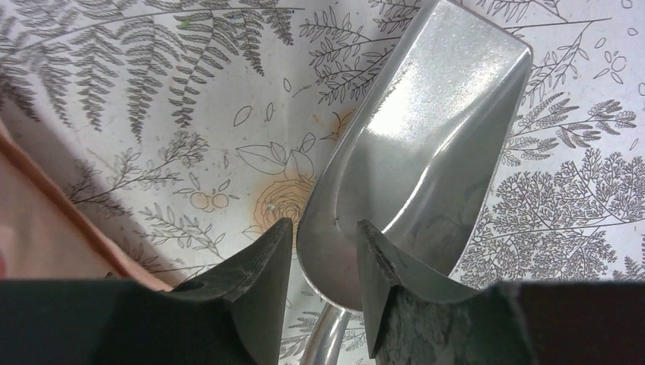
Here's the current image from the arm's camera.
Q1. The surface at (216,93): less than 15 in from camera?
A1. yes

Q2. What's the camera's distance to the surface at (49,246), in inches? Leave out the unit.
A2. 5

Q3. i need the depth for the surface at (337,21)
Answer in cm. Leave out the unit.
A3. 15

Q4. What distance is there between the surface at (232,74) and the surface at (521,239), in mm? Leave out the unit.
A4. 196

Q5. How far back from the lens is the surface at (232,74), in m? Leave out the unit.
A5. 0.15

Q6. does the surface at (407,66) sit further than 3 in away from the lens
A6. yes

